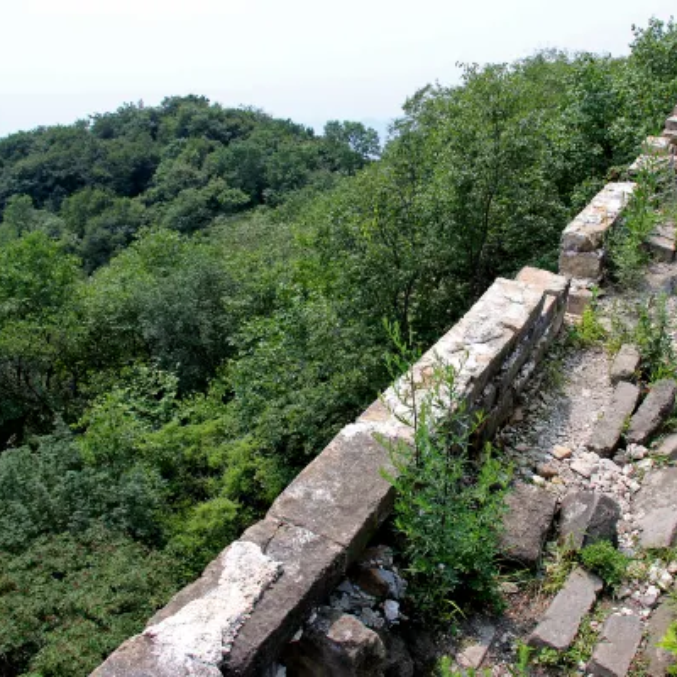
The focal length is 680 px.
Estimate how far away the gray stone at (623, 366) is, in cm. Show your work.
Opposite edges: (626, 344), (616, 383)
Physical span ≈ 25.5 cm
Apparent span = √((626 − 616)² + (383 − 344)²) = 40 px
Depth = focal length × physical span ÷ apparent span = 680 × 25.5 ÷ 40 = 433.5 cm
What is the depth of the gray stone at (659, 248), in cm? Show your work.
Opposite edges: (646, 246), (675, 246)
Physical span ≈ 25.1 cm
Apparent span = 675 − 646 = 29 px
Depth = focal length × physical span ÷ apparent span = 680 × 25.1 ÷ 29 = 588.6 cm
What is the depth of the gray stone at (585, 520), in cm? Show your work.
Opposite edges: (559, 518), (619, 518)
Physical span ≈ 27.8 cm
Apparent span = 619 − 559 = 60 px
Depth = focal length × physical span ÷ apparent span = 680 × 27.8 ÷ 60 = 315.1 cm
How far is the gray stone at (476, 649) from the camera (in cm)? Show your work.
Opposite edges: (496, 626), (461, 667)
Physical span ≈ 21.2 cm
Apparent span = √((496 − 461)² + (667 − 626)²) = 54 px
Depth = focal length × physical span ÷ apparent span = 680 × 21.2 ÷ 54 = 267.0 cm
